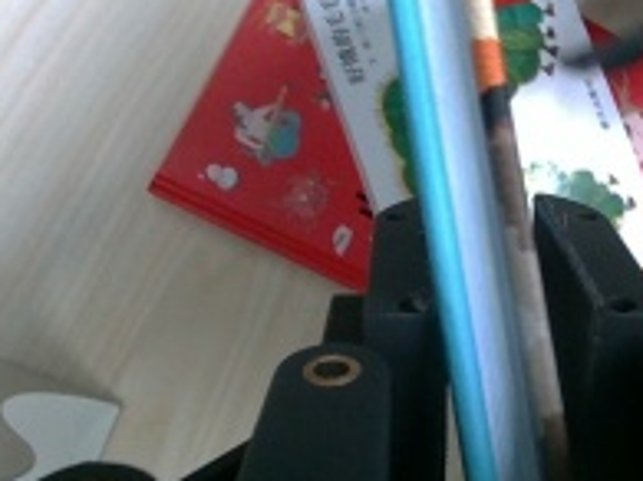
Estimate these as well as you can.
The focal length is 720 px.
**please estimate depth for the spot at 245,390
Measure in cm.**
32.8 cm

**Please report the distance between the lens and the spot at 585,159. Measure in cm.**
32.3 cm

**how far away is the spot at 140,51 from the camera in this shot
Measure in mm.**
336 mm

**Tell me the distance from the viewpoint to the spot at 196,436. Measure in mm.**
325 mm

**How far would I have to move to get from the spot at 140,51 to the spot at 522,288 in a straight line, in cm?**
29.6 cm

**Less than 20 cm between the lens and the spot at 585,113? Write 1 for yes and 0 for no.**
0

